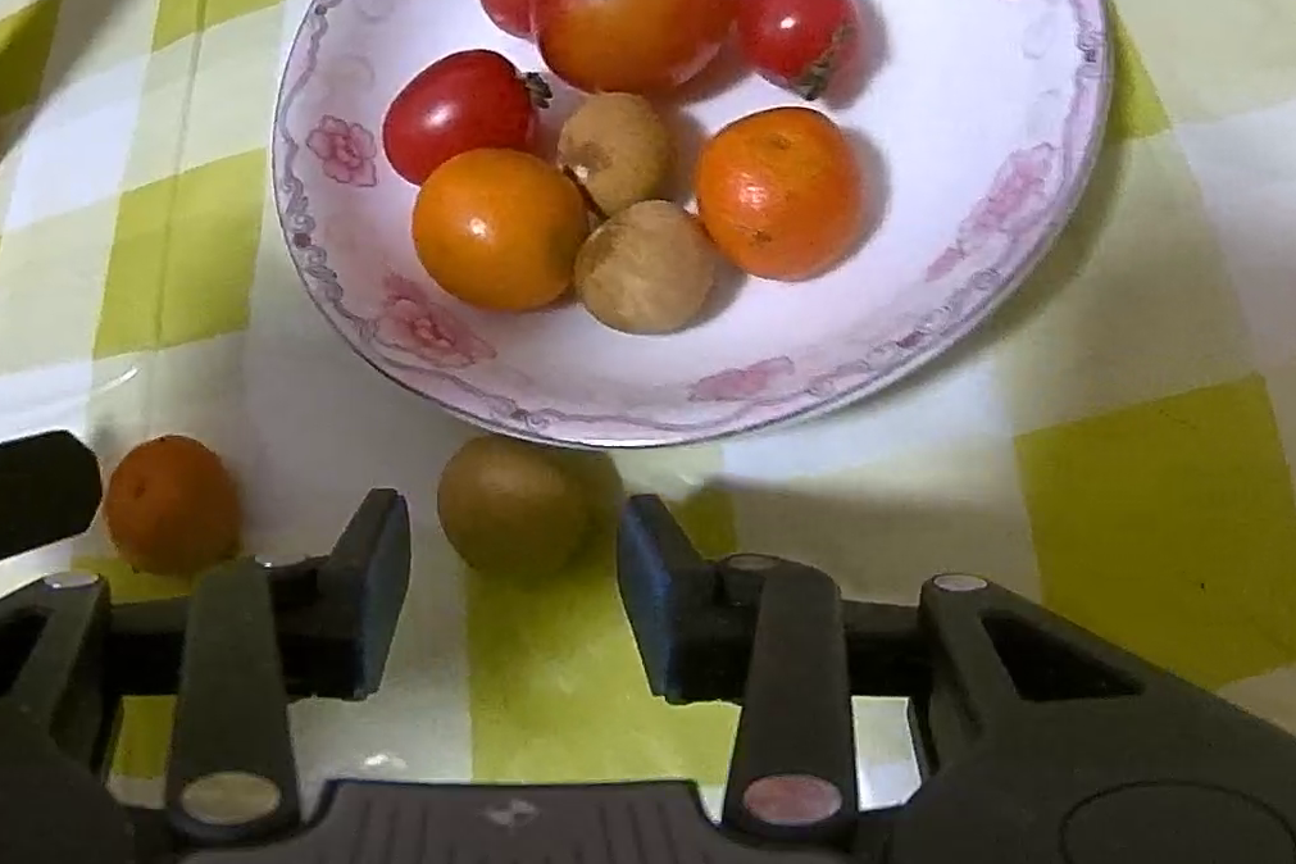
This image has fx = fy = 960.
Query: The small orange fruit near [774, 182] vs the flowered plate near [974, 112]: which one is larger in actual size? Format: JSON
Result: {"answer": "flowered plate"}
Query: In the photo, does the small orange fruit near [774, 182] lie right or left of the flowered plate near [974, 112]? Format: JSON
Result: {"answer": "left"}
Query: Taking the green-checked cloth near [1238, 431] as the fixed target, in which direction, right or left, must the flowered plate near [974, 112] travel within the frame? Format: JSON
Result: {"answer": "right"}
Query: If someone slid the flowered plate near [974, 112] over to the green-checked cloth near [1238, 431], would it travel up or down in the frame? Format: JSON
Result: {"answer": "down"}
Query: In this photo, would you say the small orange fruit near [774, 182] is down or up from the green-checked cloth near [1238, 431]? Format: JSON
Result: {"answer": "up"}
